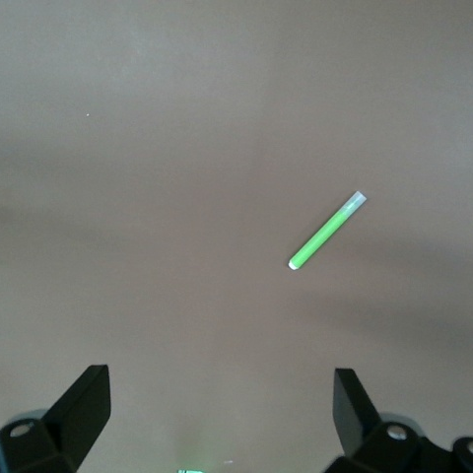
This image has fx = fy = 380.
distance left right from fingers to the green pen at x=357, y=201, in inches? It's 5.8 inches right.
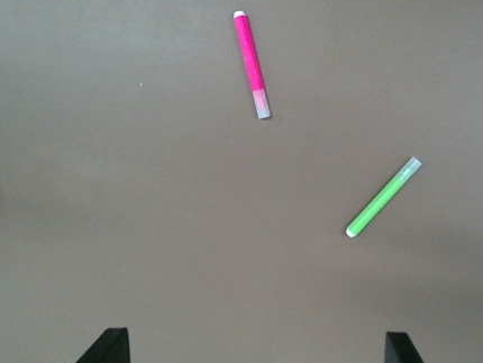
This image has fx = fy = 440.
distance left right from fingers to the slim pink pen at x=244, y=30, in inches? It's 1.7 inches left.
